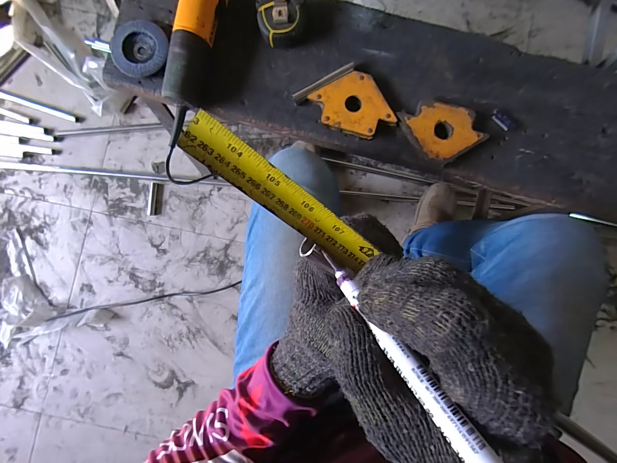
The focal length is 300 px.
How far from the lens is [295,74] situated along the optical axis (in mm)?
519

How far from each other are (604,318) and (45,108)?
5.846 feet

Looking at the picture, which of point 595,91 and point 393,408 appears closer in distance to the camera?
point 393,408

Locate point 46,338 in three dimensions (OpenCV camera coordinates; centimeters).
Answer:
(-74.4, 30.4, 85.2)

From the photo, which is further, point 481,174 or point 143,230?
point 143,230

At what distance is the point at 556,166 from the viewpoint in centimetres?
51.0

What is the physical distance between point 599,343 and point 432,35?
3.326 ft

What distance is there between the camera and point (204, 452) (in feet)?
0.820

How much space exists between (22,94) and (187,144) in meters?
1.143

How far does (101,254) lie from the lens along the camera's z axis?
87.8cm

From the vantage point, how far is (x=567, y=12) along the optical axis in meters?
0.891

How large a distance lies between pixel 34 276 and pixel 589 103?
1362 millimetres

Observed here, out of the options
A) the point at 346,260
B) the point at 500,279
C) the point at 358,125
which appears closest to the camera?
the point at 346,260

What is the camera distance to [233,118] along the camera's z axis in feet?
1.698

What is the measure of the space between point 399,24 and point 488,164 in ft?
0.937

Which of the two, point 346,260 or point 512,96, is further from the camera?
point 512,96

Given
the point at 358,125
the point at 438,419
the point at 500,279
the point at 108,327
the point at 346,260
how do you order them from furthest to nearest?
the point at 108,327 > the point at 358,125 > the point at 500,279 > the point at 346,260 > the point at 438,419

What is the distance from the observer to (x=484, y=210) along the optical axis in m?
0.760

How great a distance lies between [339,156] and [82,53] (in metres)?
0.809

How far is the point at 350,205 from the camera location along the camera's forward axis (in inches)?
36.61

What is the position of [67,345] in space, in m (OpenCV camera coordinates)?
(-0.689, 0.327, 0.860)

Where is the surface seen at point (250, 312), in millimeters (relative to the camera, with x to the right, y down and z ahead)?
(-71, 101, 372)

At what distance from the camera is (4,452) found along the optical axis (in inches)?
32.81
